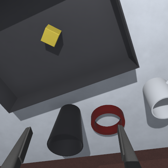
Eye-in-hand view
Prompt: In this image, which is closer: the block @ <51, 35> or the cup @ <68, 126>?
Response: the block

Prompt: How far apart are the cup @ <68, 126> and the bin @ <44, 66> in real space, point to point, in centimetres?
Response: 15.0 cm

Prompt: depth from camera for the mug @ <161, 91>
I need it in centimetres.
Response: 36.2 cm

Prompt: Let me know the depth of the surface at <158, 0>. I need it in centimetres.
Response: 31.7 cm

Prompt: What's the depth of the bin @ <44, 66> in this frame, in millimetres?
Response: 401 mm

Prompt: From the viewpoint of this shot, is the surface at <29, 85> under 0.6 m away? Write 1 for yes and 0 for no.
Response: 1

